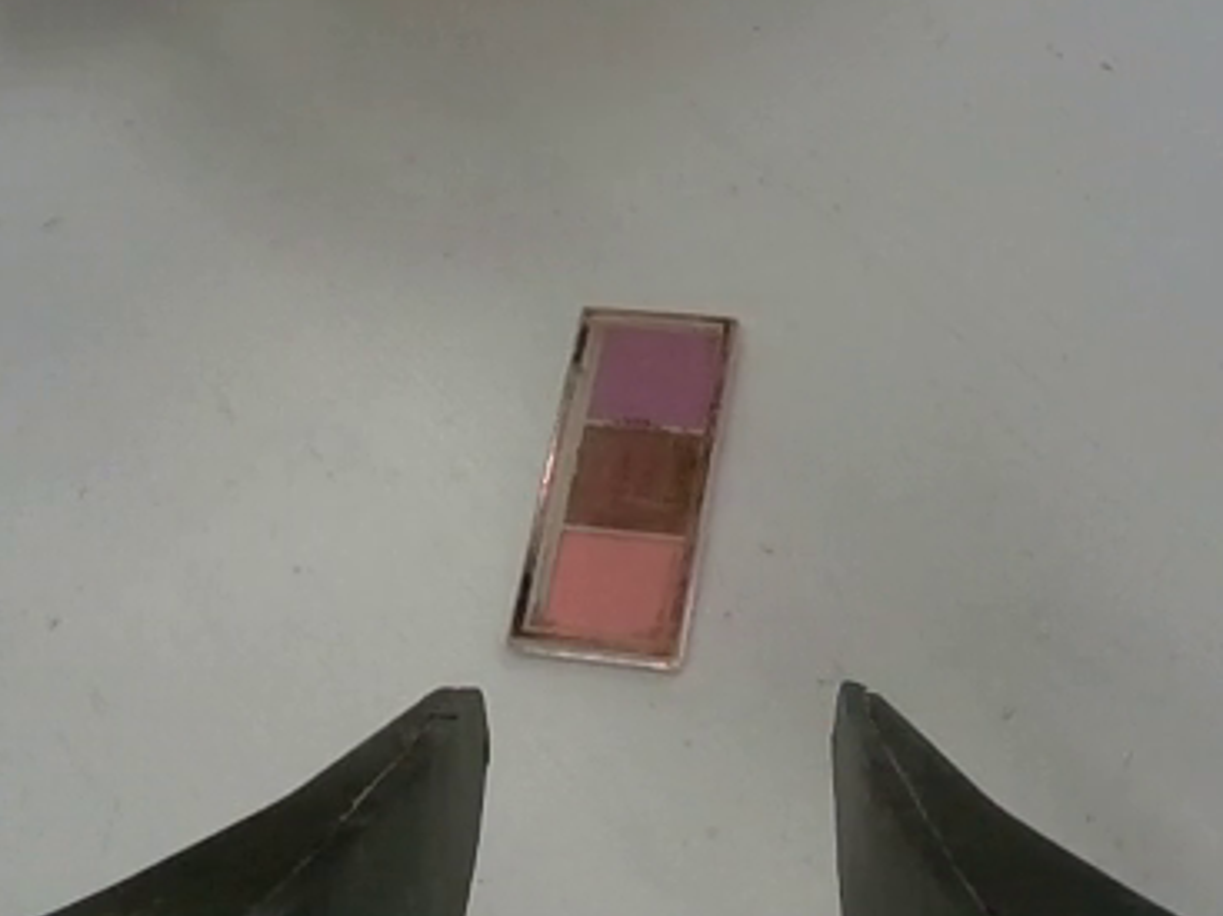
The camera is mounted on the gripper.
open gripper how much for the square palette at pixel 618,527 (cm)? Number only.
4.5
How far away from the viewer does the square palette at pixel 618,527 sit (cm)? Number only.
35.6
